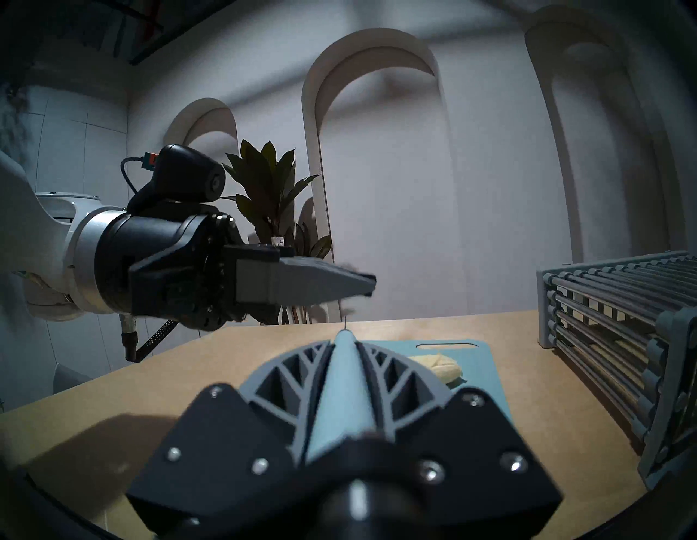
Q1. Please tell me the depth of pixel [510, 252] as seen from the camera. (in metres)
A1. The depth is 1.23m.

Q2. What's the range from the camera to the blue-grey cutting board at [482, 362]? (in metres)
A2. Somewhere near 0.27m.

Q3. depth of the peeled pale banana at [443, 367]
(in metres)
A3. Its depth is about 0.23m.

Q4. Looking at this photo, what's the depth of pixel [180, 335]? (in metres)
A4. Looks like 2.12m.

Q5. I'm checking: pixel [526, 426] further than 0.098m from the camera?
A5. yep

